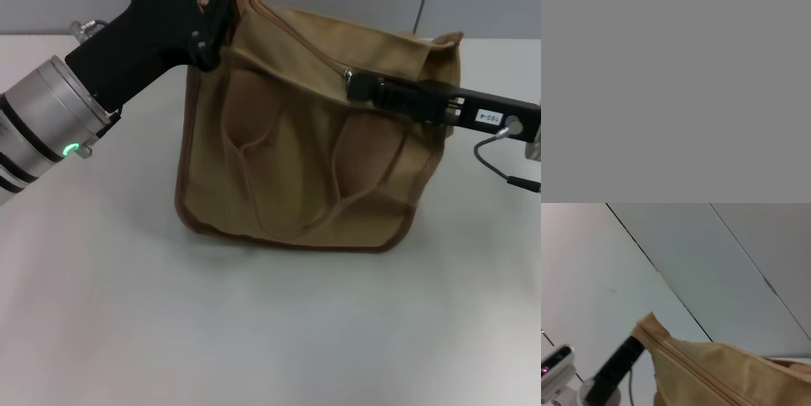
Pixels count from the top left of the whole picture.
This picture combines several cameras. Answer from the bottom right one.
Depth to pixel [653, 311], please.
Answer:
85.2 centimeters
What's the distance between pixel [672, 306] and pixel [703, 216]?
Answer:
38.6 centimeters
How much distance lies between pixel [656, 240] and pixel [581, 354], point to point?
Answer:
40.9 centimeters
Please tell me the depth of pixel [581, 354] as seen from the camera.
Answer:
77.7 centimeters
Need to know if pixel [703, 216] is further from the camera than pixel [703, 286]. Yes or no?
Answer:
No
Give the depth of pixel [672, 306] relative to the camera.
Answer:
87.0 centimeters
